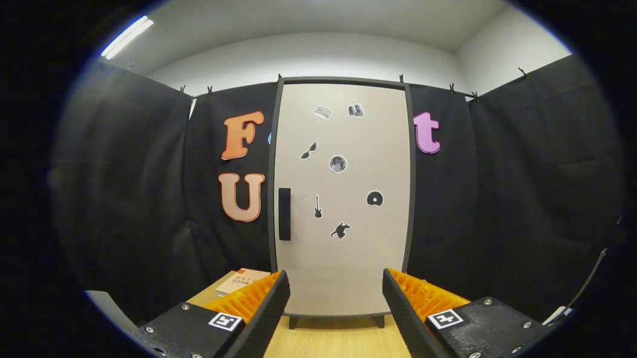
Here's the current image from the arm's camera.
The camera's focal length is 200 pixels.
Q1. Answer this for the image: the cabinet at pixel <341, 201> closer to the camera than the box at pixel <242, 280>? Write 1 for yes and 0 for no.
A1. 1

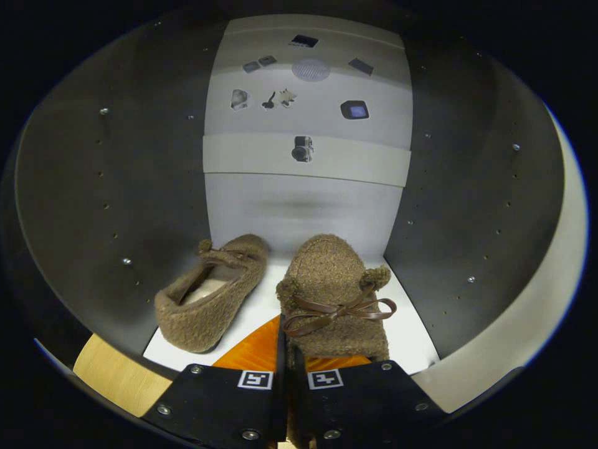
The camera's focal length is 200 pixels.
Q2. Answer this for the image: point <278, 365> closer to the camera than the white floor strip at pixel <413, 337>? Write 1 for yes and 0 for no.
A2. 1

